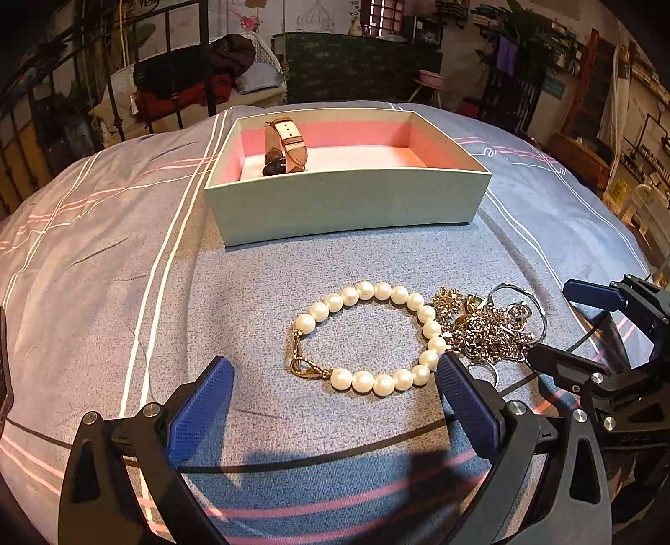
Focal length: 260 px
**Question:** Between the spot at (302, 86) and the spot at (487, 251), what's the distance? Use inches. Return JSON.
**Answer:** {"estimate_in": 96.9}

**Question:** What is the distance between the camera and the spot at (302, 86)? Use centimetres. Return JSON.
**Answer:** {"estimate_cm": 183.6}

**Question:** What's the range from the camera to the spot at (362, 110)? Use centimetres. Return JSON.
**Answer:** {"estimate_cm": 23.5}

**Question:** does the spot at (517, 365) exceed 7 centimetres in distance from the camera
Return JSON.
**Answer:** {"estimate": true}

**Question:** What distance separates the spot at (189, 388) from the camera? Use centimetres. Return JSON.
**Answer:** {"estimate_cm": 7.7}

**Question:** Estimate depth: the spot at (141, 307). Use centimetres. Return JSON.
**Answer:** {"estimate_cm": 13.6}

